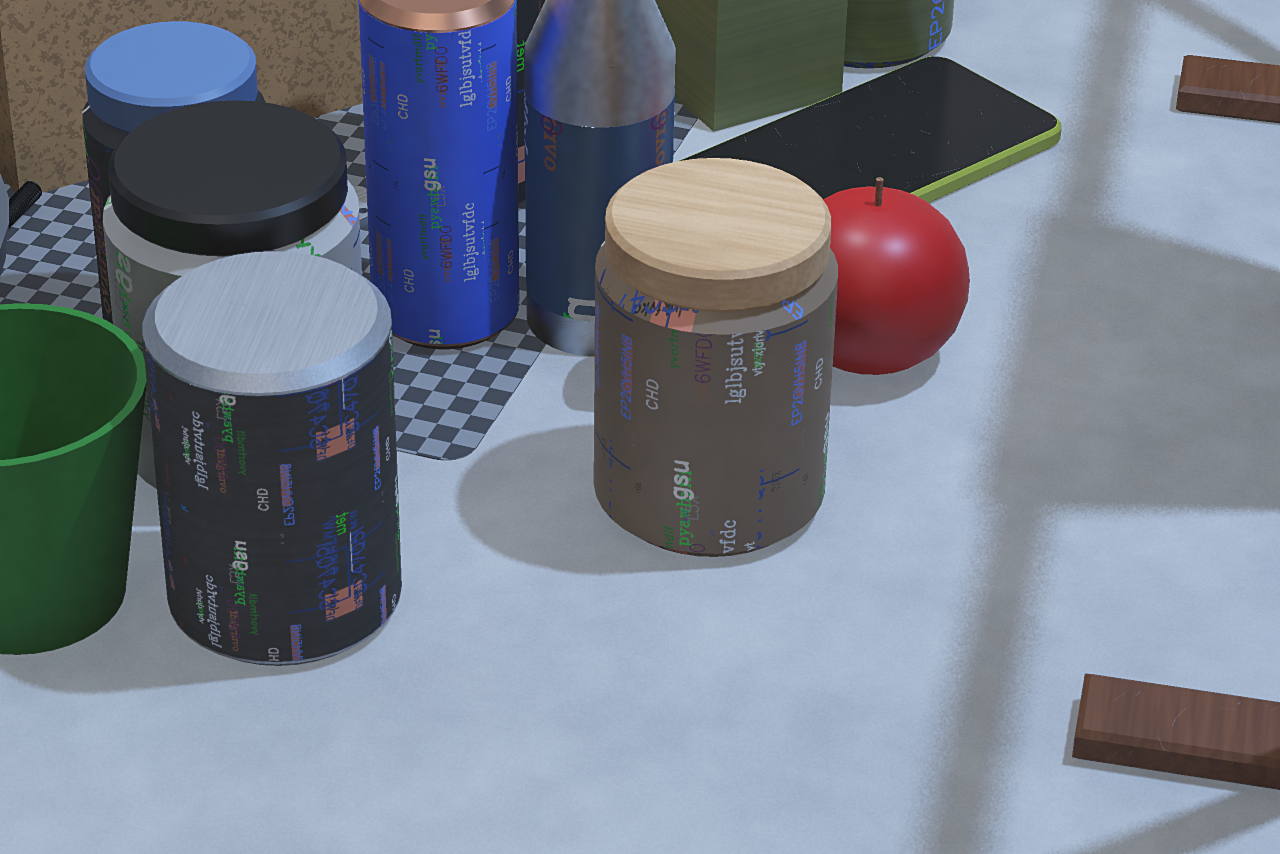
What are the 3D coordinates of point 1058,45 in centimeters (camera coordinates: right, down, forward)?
(17.4, -15.9, 129.7)

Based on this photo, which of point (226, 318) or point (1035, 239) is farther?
point (1035, 239)

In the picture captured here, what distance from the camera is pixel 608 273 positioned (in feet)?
3.203

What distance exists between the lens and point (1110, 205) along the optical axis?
1194 mm

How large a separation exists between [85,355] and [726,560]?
215 mm

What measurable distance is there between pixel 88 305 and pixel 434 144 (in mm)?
158

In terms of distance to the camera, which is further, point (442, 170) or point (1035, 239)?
point (1035, 239)

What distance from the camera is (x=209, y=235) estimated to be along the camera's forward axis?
96.2 cm

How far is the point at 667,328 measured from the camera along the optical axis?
0.957 metres

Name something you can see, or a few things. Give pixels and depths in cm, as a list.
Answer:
- can (275, 456): 91.3 cm

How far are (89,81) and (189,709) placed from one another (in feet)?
0.737

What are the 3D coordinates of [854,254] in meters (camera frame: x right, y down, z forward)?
(0.073, -0.059, 1.060)

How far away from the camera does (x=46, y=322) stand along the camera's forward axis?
3.210 ft

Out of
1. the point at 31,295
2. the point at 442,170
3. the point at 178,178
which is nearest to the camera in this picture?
the point at 178,178

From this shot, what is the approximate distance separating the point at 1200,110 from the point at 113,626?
511 mm

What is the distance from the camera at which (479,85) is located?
104.5cm

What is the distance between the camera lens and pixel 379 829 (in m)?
0.906

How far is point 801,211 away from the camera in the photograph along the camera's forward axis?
0.975 metres
